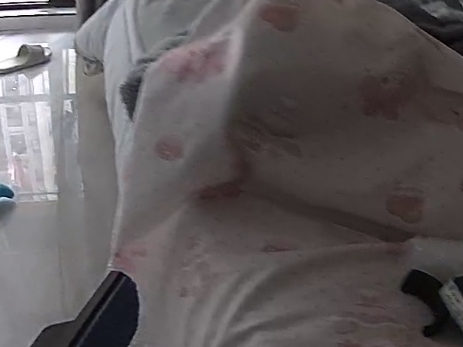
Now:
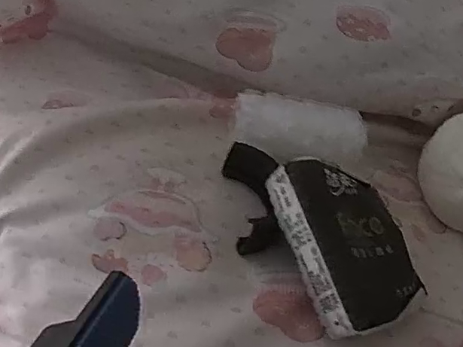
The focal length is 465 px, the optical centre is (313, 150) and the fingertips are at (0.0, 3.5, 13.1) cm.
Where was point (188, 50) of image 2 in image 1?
[366, 210]
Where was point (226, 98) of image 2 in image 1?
[396, 242]
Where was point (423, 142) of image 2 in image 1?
out of view
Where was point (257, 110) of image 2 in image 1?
[424, 248]
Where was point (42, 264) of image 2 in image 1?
out of view
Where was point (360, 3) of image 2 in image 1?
out of view
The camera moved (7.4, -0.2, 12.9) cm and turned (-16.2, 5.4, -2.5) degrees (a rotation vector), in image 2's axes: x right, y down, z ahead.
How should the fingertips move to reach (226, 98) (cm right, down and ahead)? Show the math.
In image 1: (396, 242)
Lens distortion: small
Without the rotation = (396, 242) rotated by (16.2, -5.4, 2.5) degrees = (349, 111)
Shift in x = 349 - 226 = 123 px
Pixels from centre = 349 - 313 = 36 px
Depth = (focal length * move right - pixels from centre * move ahead) / shift = (465 * 7.4 - 36 * 12.9) / 123 = (3441 - 464.4) / 123 = 2976.6 / 123 = 24.2 cm
Right of the camera = (x - centre x) * depth / focal length = (226 - 313) * 24.2 / 465 = -4.5 cm
Down from the camera = (y - centre y) * depth / focal length = (98 - 150) * 24.2 / 465 = -2.7 cm
From the fingertips = (right, down, depth) - fingertips = (-4.5, -2.7, 24.2) - (0.0, 3.5, 13.1) = (-4.5, -6.2, 11.1) cm
Would the fingertips close on that exact spot? no
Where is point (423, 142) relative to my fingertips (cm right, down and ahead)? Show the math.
In image 1: out of view, so can't triangulate
Depth ≈ 27.9 cm
Right of the camera ≈ 6.8 cm
Down from the camera ≈ -0.5 cm
From the fingertips = (right, down, depth) - fingertips = (6.8, -0.5, 27.9) - (0.0, 3.5, 13.1) = (6.8, -4.0, 14.8) cm
Would the fingertips close on that exact spot? no
